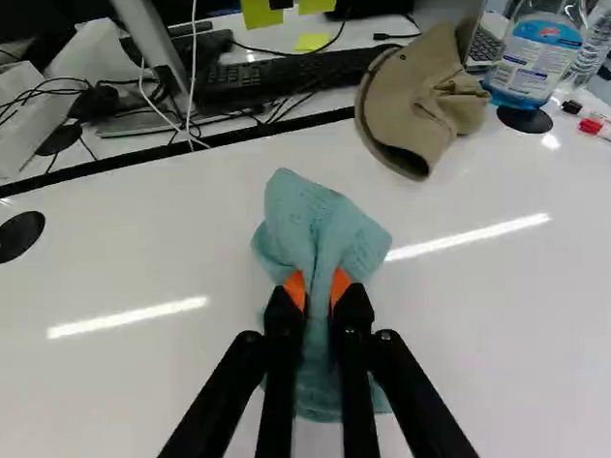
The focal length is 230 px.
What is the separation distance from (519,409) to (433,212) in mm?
212

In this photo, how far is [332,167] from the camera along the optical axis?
356 mm

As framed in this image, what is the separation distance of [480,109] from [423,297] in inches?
12.27

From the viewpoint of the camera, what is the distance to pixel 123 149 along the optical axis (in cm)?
41.4

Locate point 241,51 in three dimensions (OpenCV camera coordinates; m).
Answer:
(-0.155, -0.433, 0.584)

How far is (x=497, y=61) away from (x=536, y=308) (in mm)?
397

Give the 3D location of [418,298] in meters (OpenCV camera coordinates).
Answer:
(0.121, 0.074, 0.237)

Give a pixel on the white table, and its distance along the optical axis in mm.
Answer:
(123, 384), 218 mm

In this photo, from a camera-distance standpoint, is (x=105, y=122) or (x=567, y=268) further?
(x=105, y=122)

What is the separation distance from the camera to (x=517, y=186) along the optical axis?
0.30 meters

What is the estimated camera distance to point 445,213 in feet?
0.96

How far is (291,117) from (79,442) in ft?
1.59

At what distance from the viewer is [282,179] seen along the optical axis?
176 mm

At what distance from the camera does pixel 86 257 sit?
0.996ft

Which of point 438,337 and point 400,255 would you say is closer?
point 438,337

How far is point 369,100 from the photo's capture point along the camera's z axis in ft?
1.36

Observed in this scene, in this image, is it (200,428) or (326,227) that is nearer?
(200,428)

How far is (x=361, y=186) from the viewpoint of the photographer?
331 millimetres
